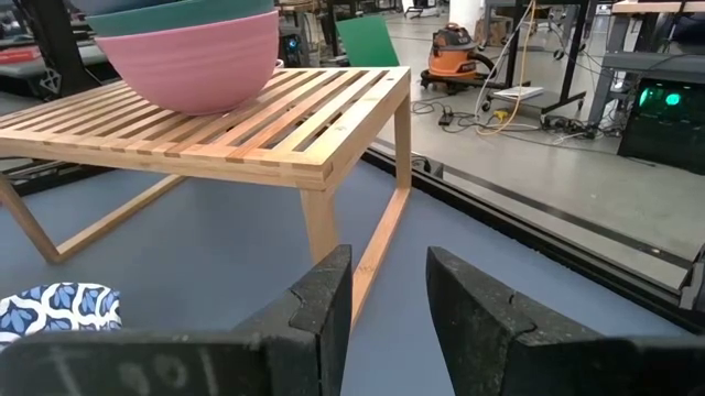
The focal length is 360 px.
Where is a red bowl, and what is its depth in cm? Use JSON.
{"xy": [196, 69], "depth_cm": 27.2}
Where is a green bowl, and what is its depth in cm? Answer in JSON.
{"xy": [174, 18], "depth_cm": 25.6}
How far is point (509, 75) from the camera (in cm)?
281.2
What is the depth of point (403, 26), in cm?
453.8
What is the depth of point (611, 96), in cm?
227.2
